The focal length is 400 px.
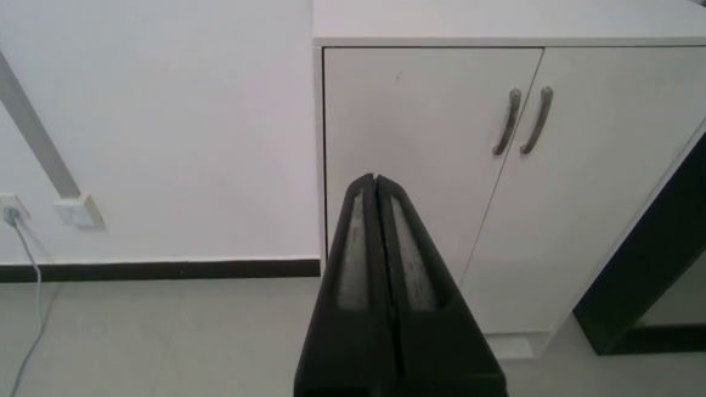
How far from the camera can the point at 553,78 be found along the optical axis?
53.1 cm

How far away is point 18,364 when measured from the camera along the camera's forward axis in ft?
3.352

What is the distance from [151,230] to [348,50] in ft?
2.847

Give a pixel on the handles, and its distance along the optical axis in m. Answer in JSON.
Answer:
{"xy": [540, 120], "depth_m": 0.566}

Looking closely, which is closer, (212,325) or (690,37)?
(690,37)

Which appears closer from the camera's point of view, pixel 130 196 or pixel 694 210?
pixel 694 210

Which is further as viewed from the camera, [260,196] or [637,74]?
[260,196]

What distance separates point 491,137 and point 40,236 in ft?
3.919

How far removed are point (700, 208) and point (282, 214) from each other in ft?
3.046

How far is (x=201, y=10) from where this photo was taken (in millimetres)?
733

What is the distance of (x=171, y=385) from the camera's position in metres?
1.005

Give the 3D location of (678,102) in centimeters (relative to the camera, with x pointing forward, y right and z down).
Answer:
(57.0, 46.1, -13.6)

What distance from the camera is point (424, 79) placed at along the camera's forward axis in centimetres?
51.2

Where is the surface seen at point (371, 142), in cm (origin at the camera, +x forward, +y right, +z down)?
(57.0, 2.6, -8.0)

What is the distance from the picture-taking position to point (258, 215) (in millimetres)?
1082

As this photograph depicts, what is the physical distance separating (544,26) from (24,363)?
140.2 cm

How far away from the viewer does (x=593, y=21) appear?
538mm

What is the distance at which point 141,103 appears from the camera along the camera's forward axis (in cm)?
84.0
